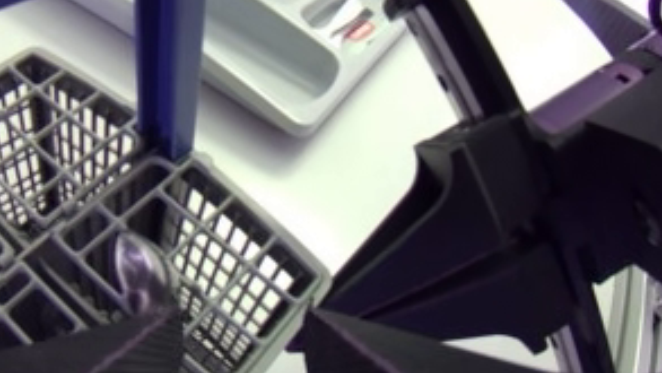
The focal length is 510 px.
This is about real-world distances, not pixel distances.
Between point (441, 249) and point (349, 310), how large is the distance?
0.108ft

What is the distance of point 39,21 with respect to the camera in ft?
1.130

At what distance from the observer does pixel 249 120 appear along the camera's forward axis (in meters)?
0.352

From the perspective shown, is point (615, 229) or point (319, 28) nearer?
point (615, 229)

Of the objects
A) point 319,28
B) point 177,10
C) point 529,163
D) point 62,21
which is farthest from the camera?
point 319,28

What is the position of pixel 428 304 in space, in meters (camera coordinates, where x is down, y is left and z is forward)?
(0.034, -0.029, 0.148)

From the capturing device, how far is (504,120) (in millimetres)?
139

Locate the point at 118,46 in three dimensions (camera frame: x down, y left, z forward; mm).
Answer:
(-108, 158, 354)

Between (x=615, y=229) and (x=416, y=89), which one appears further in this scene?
(x=416, y=89)

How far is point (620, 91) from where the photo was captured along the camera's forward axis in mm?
133

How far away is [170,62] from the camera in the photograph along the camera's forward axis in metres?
0.134

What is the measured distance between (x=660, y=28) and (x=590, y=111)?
0.184 feet

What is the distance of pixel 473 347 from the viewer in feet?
1.005

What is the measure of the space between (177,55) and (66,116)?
57 millimetres

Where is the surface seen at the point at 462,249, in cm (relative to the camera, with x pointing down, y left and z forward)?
(1.8, -3.8, 14.2)

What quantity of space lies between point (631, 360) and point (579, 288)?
229 mm

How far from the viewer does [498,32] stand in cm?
57.5

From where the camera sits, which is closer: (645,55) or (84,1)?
(645,55)

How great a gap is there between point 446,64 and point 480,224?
50mm

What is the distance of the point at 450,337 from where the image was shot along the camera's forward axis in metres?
0.150

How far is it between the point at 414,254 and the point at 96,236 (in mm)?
98

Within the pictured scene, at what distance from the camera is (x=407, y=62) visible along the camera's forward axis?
46.6 cm

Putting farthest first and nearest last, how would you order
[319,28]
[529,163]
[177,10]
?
[319,28]
[529,163]
[177,10]
